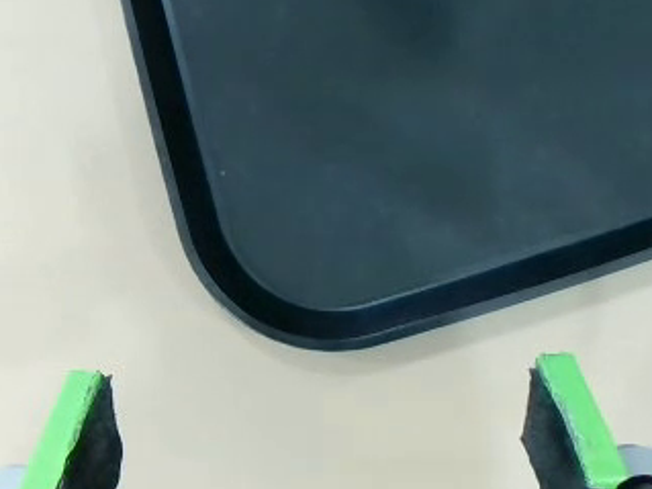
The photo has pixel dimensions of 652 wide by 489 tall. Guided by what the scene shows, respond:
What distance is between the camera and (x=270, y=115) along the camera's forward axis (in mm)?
281

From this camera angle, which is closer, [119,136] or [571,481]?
[571,481]

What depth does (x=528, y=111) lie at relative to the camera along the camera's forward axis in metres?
0.276

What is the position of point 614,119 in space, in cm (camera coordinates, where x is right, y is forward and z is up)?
(11.4, 27.4, 4.8)

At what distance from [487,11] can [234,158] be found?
115mm

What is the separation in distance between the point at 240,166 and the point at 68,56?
0.293 feet

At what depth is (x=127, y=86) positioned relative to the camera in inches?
11.36

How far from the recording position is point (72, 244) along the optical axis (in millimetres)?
290

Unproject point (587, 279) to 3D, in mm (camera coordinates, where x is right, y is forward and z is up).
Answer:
(97, 265, -14)

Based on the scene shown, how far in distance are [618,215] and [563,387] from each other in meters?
0.172

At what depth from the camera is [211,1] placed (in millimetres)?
282

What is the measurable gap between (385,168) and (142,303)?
4.30 inches

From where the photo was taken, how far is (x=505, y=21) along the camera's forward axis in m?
0.276

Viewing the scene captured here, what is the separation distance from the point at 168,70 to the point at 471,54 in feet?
0.388

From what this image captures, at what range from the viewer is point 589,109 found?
27.4 centimetres

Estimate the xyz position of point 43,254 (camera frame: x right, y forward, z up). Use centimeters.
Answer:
(-11.6, 29.0, -0.6)

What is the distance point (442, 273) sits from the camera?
278 millimetres

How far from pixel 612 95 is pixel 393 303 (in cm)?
11.9

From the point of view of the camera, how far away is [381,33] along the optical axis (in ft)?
0.915

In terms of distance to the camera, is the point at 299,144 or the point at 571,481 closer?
the point at 571,481
